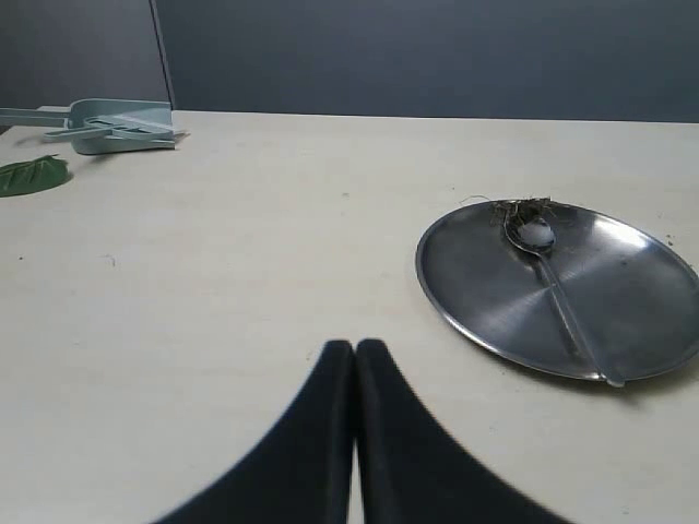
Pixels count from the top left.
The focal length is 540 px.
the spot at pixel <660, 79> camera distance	85.8cm.
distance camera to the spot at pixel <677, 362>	32.9cm.
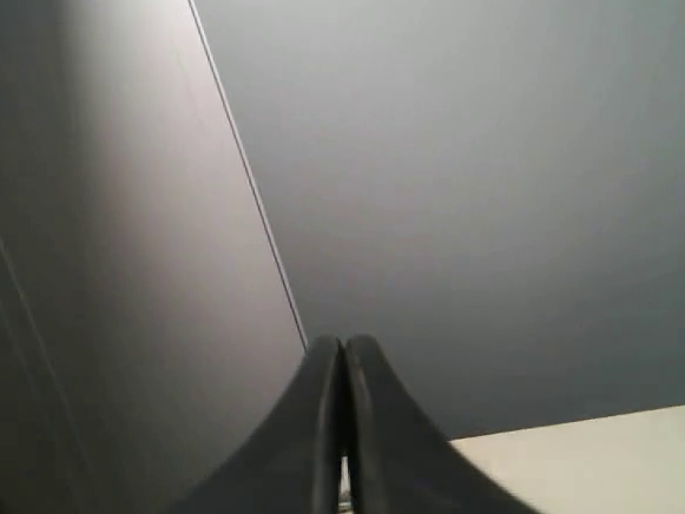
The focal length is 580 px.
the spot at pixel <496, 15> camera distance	86.0cm.
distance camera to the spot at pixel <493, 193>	94.6cm.
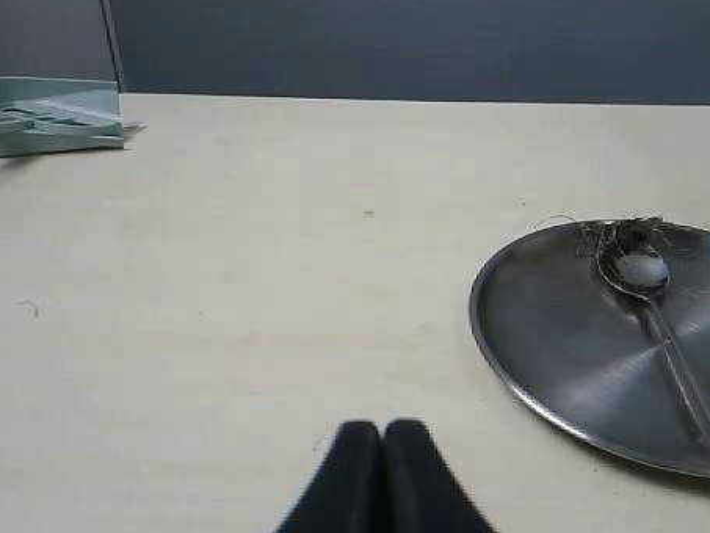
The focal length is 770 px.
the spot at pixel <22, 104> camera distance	63.9cm.
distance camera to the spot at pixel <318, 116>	65.2cm.
